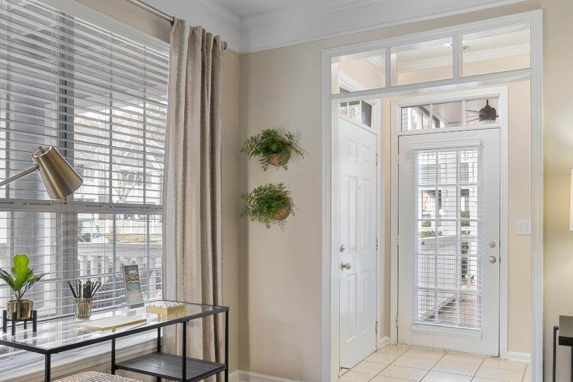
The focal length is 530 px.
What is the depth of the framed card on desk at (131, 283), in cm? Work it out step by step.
Opposite edges: (129, 264), (135, 307)
Real size ≈ 23.3 cm
Size in pixels = √((135 − 129)² + (307 − 264)²) = 43 px
Depth = focal length × real size / size in pixels = 530 × 23.3 / 43 = 287.2 cm
